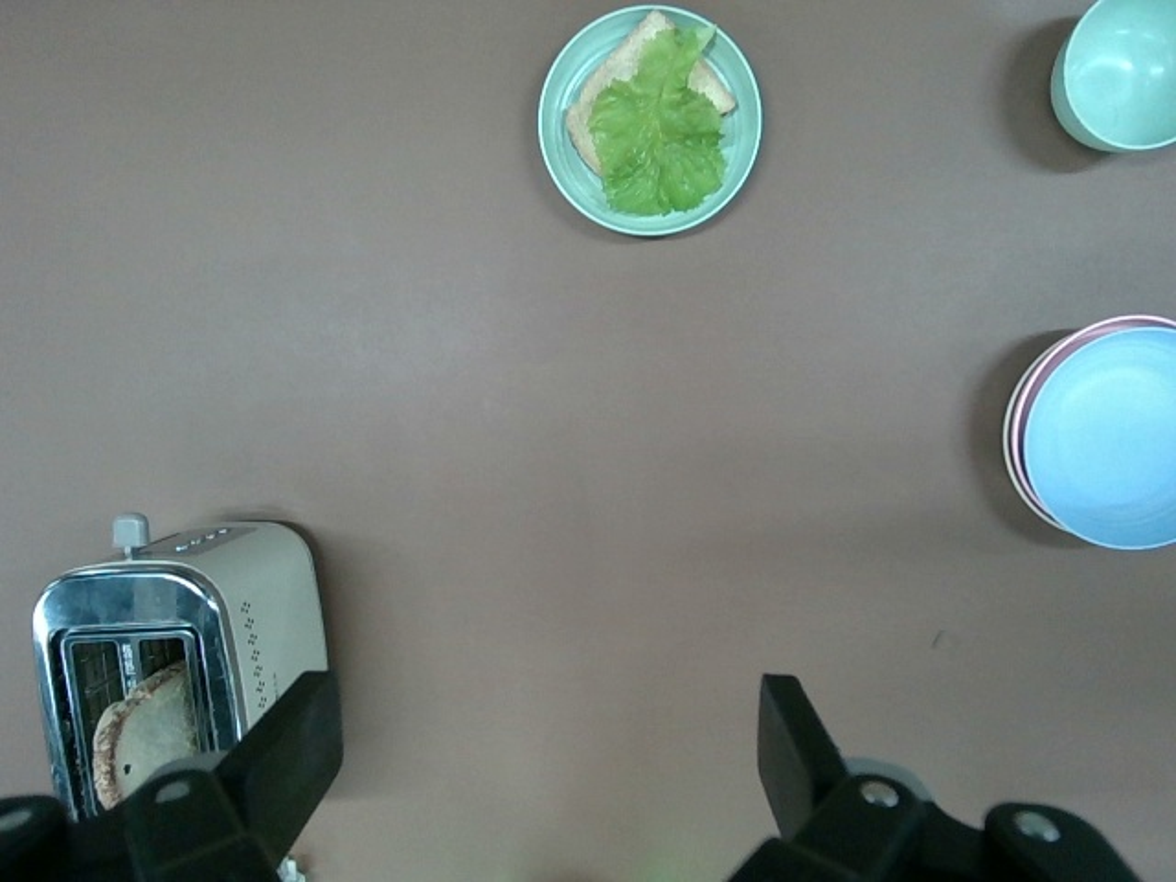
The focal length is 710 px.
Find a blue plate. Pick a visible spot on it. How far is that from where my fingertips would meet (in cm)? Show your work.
Where the fingertips would meet: at (549, 718), depth: about 16.4 cm
Blue plate: at (1099, 430), depth: about 66.1 cm
Forward = object depth - fingertip depth = 66.1 - 16.4 = 49.7 cm
Right of the fingertips: about 48.4 cm
Down from the fingertips: about -7.9 cm
Distance = sqrt(forward^2 + right^2 + down^2) = sqrt(49.7^2 + 48.4^2 + (-7.9)^2) = 69.8 cm
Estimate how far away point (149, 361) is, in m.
0.686
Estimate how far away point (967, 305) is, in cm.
66.7
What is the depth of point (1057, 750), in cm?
70.2
